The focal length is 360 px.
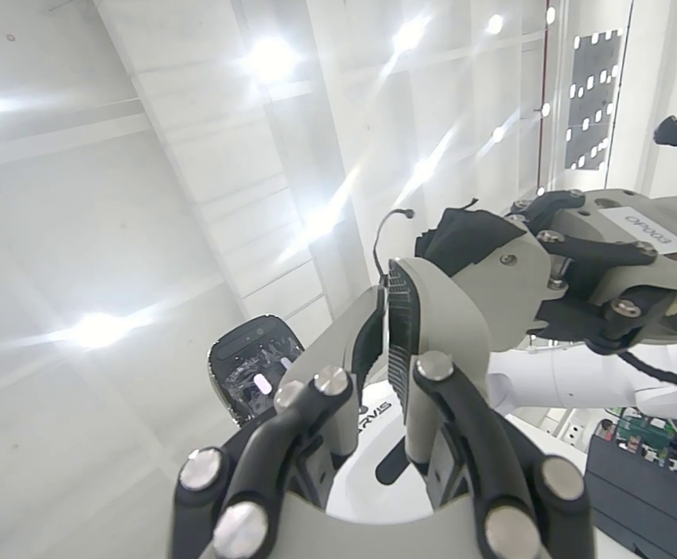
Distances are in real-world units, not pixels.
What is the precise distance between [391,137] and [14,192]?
276.5 cm

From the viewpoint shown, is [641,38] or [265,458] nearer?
[265,458]

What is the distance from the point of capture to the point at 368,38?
2984 mm

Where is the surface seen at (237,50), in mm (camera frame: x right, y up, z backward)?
(-588, 1378, -2236)

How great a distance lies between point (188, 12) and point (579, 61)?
5501 mm

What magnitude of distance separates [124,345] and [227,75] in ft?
6.177

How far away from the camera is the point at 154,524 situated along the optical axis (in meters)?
3.015

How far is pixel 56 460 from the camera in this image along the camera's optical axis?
8.401ft

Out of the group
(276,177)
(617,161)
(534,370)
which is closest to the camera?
(534,370)

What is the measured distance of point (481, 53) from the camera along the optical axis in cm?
389.4

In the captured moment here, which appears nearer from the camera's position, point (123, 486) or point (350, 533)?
point (350, 533)

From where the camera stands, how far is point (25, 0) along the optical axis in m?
1.949

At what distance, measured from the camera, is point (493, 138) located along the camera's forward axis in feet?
15.007

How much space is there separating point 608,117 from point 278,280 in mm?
5983

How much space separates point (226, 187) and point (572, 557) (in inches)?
101.12

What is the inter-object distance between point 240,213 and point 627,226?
100.99 inches

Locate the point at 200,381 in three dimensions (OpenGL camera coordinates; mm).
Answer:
(-1095, -834, -3020)

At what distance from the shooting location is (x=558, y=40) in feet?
15.448

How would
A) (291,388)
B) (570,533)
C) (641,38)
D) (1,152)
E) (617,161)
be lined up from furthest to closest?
(617,161) > (641,38) > (1,152) > (291,388) > (570,533)

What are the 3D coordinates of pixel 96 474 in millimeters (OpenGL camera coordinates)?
(-1677, -1383, -2725)

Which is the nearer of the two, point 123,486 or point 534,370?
point 534,370

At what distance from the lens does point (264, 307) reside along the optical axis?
2.902m

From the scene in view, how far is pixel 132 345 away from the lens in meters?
2.627
